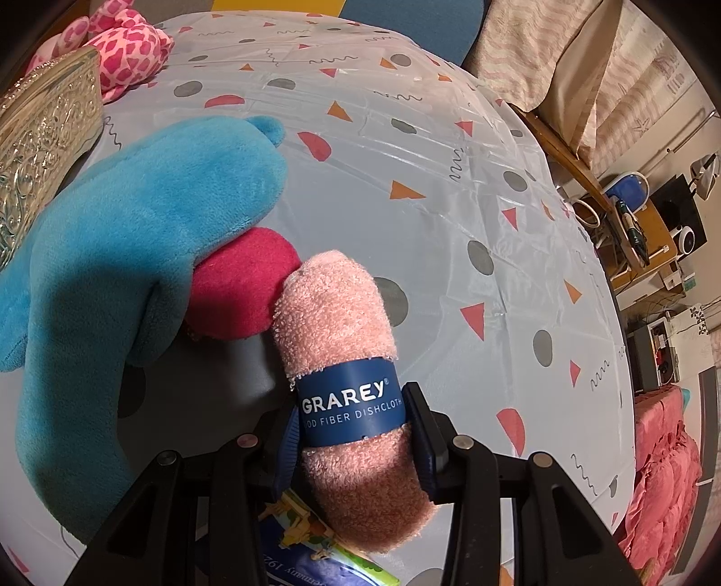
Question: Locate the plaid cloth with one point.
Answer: I don't see a plaid cloth.

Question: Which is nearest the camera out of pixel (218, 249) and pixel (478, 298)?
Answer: pixel (218, 249)

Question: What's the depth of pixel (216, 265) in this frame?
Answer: around 11.0 cm

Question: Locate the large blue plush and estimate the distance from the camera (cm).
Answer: (135, 253), 6.6 cm

